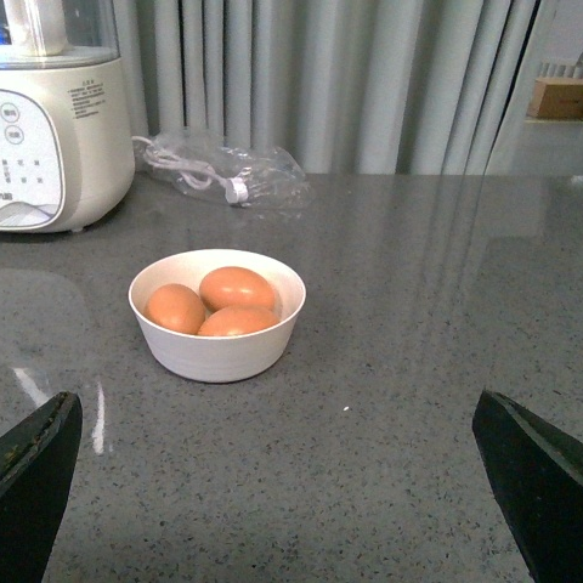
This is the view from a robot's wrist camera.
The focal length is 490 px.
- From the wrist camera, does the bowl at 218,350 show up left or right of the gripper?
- left
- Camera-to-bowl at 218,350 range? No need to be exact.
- 29 centimeters
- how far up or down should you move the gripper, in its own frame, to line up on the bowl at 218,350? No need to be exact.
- 10 centimeters down
